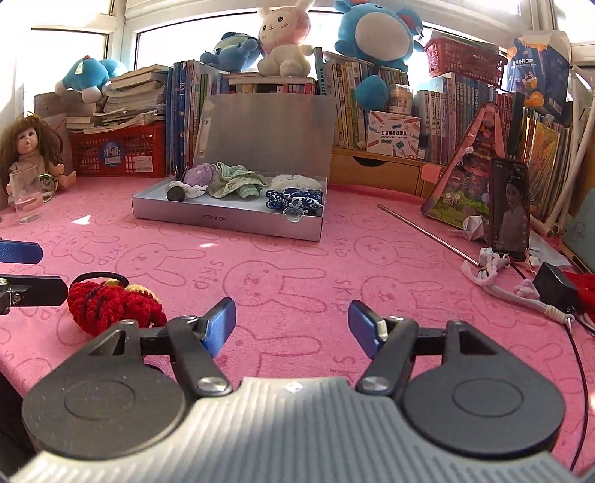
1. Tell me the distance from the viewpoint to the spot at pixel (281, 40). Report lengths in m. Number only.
0.575
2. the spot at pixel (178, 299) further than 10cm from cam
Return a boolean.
True
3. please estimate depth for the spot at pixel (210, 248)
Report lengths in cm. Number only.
33.0
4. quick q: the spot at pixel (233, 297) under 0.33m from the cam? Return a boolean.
True
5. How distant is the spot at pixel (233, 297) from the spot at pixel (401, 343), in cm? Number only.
20.1
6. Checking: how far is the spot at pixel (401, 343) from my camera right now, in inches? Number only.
3.0
